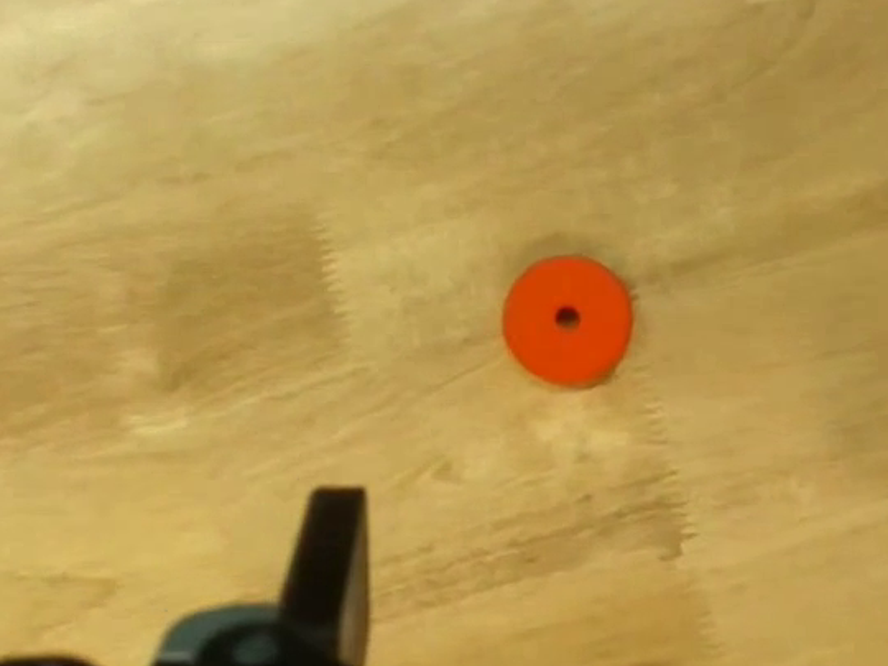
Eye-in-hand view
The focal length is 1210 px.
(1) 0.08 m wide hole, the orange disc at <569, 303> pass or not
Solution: yes
